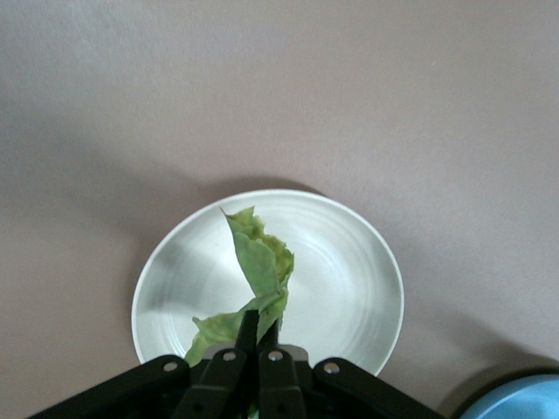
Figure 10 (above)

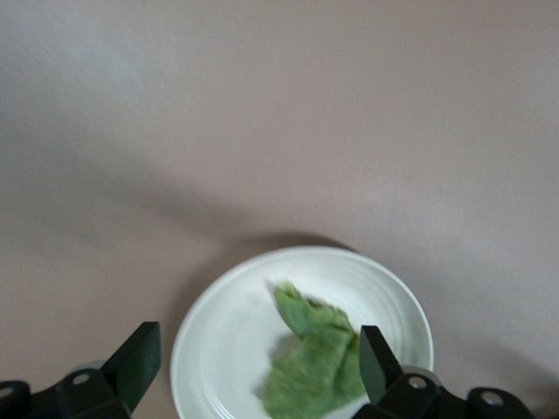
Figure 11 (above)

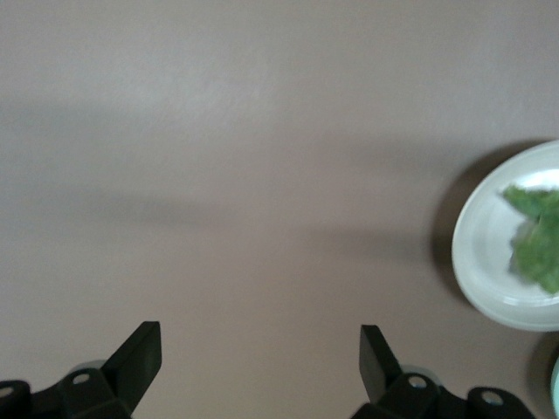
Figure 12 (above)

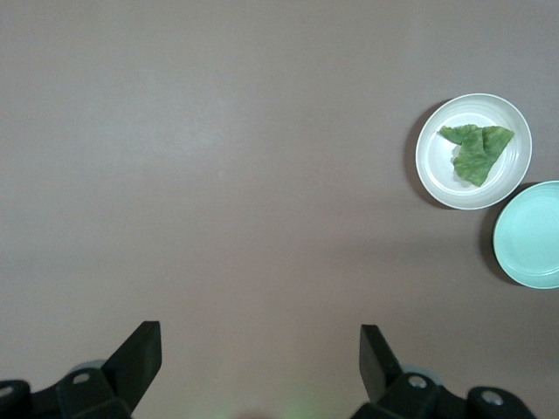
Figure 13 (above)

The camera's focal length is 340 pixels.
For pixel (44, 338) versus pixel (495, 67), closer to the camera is pixel (495, 67).
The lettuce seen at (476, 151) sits fifty-eight centimetres from the camera.
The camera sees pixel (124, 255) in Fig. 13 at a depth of sixty-five centimetres.
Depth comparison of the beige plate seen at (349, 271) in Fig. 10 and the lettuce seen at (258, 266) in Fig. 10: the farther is the beige plate.
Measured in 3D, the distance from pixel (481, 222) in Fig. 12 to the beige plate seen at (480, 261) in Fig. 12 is four centimetres.
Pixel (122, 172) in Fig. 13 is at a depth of sixty-two centimetres.
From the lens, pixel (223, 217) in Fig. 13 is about sixty-three centimetres away.
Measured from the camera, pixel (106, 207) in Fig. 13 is sixty-three centimetres away.
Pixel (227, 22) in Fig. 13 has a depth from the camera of fifty-eight centimetres.
